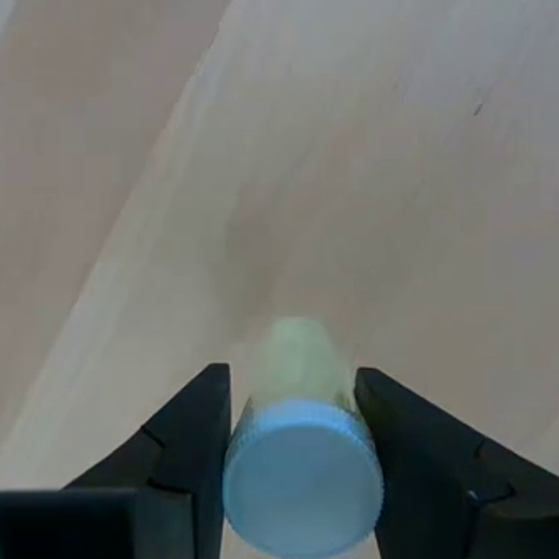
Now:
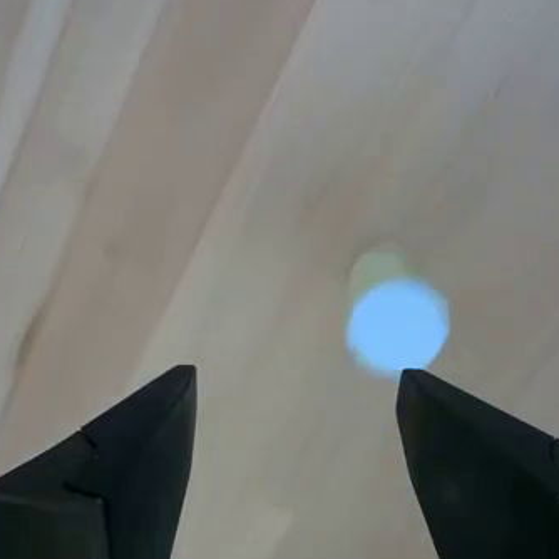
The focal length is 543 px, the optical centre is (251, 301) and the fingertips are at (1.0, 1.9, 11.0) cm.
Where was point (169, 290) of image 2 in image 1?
[49, 335]
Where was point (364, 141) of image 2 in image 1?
[308, 154]
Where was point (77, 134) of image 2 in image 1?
out of view
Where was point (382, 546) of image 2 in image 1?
out of view
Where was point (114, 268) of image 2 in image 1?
out of view
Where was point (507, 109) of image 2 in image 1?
[494, 124]
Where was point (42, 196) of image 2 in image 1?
out of view
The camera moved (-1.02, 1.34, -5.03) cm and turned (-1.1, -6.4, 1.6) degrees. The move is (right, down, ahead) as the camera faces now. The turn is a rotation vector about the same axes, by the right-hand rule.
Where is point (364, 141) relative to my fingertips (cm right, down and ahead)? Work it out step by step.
Match in image 1: (308, 154)
Lens distortion: small
Corrected for the turn = (308, 154) rotated by (1.1, 6.4, -1.6) degrees = (366, 138)
Disparity in y = 138 - 141 = -3 px, too small to triangulate
Depth: about 19.4 cm
Right of the camera = (x - centre x) * depth / focal length = (364 - 251) * 19.4 / 543 = 4.0 cm
Down from the camera = (y - centre y) * depth / focal length = (141 - 301) * 19.4 / 543 = -5.7 cm
From the fingertips = (right, down, depth) - fingertips = (4.0, -5.7, 19.4) - (1.0, 1.9, 11.0) = (3.0, -7.6, 8.4) cm
Between the fingers? no
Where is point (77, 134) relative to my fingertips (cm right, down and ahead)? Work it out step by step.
Match in image 1: out of view, so can't triangulate
Depth: about 20.9 cm
Right of the camera = (x - centre x) * depth / focal length = (77 - 251) * 20.9 / 543 = -6.7 cm
Down from the camera = (y - centre y) * depth / focal length = (134 - 301) * 20.9 / 543 = -6.4 cm
From the fingertips = (right, down, depth) - fingertips = (-6.7, -6.4, 20.9) - (1.0, 1.9, 11.0) = (-7.7, -8.3, 9.9) cm
Between the fingers? no
